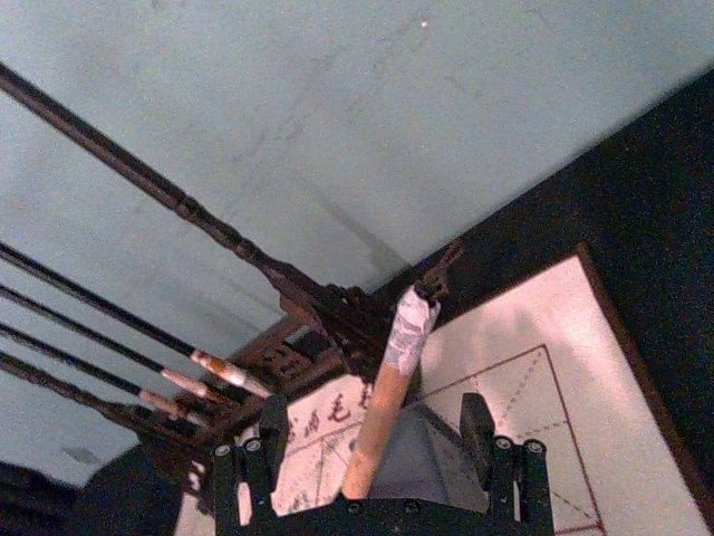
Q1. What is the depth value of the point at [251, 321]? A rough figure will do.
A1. 51 cm

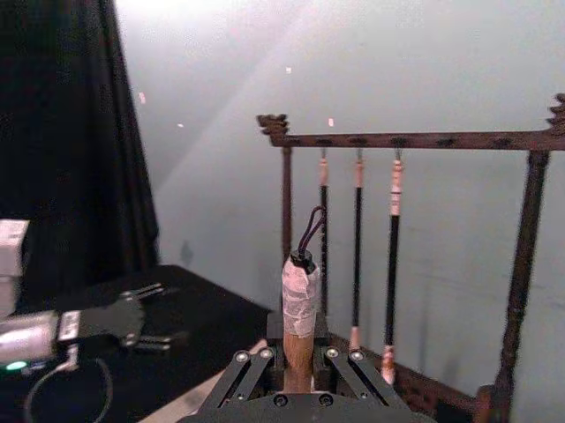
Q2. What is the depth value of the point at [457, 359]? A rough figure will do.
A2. 45 cm

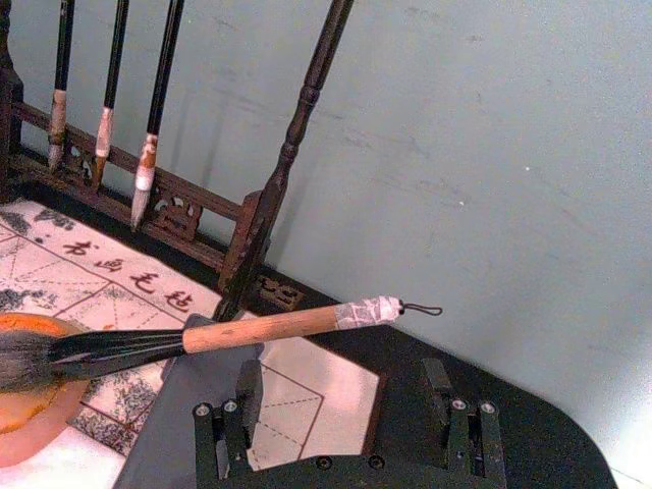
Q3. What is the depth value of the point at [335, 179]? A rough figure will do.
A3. 41 cm

